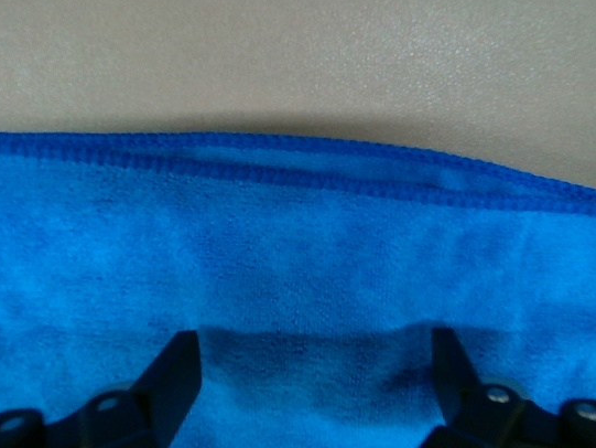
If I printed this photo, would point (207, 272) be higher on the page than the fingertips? Yes.
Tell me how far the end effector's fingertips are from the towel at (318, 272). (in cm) Roughly 3.3 cm.
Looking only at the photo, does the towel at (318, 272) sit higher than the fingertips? Yes.
